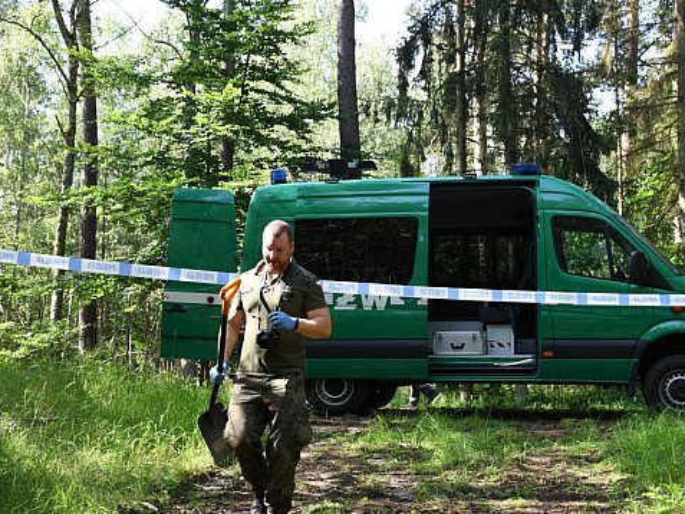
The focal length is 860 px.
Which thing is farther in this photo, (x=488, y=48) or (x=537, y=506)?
(x=488, y=48)

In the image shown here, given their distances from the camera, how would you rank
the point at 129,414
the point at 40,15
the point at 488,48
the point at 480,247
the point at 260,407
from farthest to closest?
the point at 40,15 → the point at 488,48 → the point at 480,247 → the point at 129,414 → the point at 260,407

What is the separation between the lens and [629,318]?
880 centimetres

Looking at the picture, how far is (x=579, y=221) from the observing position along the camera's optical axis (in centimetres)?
903

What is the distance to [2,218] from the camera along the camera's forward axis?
43533 mm

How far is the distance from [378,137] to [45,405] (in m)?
45.7

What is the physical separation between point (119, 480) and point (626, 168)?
15482 mm

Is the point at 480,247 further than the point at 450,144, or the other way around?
the point at 450,144

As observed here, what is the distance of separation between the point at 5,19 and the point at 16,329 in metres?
8.27

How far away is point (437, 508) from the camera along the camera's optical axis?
5.24 meters

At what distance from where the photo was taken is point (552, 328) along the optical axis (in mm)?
8969

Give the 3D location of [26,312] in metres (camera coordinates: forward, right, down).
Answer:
(37.56, -13.72, 2.40)

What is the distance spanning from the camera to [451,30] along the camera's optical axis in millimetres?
16681

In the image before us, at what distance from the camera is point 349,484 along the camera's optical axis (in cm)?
603

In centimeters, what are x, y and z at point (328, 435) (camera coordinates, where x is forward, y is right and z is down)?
(824, -14, 171)

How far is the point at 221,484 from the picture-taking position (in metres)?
5.99

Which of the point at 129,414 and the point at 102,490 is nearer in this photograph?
the point at 102,490

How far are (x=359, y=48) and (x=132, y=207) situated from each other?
40815mm

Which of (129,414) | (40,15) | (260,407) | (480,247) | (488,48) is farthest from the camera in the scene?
(40,15)

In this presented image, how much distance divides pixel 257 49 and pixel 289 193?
4782 millimetres

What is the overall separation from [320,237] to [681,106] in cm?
861

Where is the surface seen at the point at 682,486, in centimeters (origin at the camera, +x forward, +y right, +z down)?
(508, 202, 136)

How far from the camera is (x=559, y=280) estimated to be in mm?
9030
